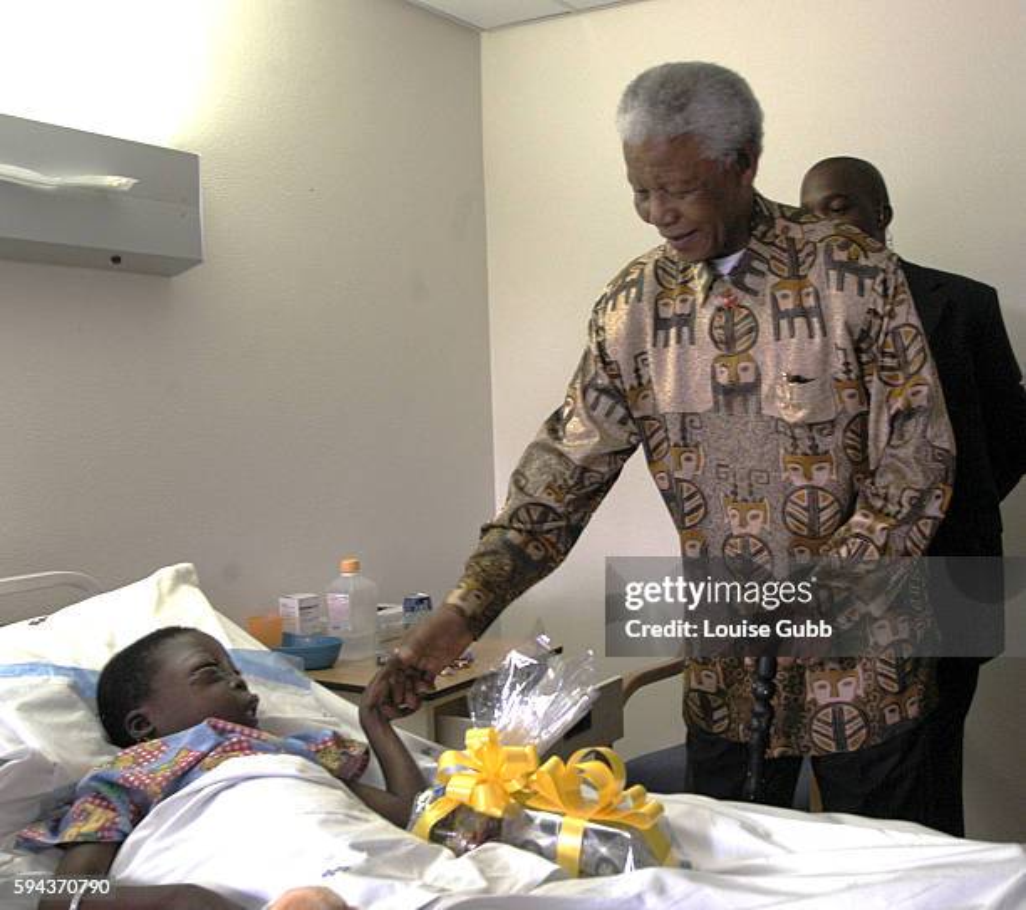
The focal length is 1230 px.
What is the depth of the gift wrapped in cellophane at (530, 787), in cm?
147.3
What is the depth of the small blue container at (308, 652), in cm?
302.7
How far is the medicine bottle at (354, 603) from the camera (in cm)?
327.0
